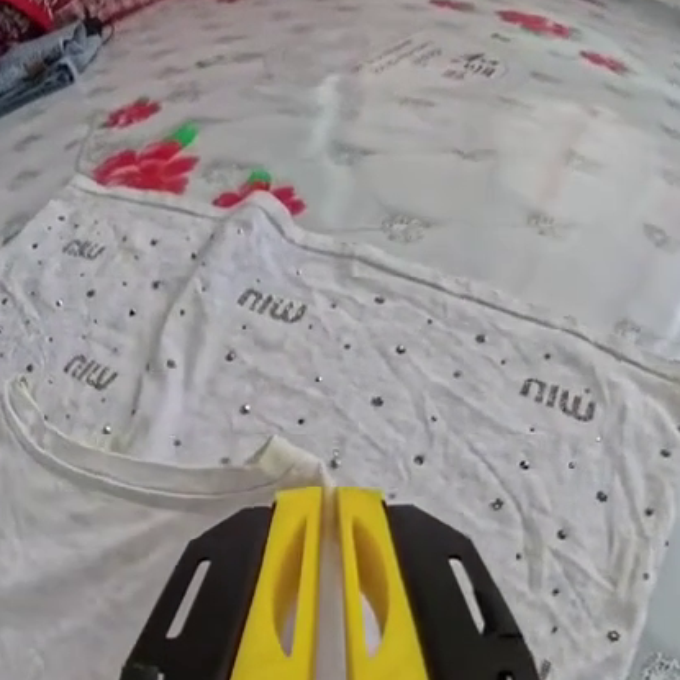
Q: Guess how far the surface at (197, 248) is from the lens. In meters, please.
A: About 0.459 meters
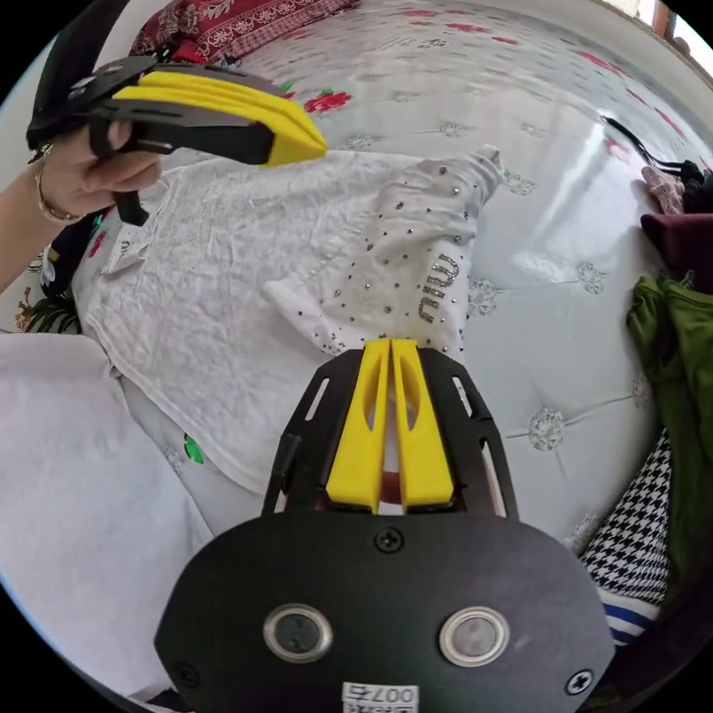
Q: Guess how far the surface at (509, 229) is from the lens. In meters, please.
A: About 0.217 meters
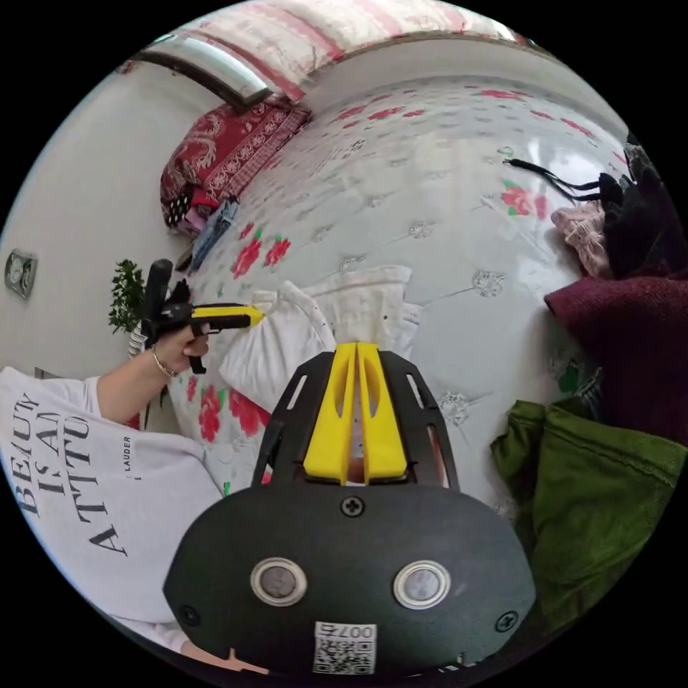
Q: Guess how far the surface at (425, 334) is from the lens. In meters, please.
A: About 0.246 meters
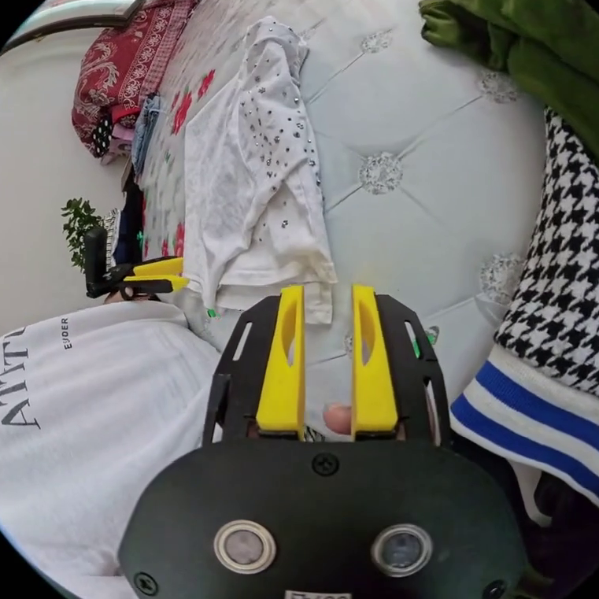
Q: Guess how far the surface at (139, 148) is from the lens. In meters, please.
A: About 0.907 meters
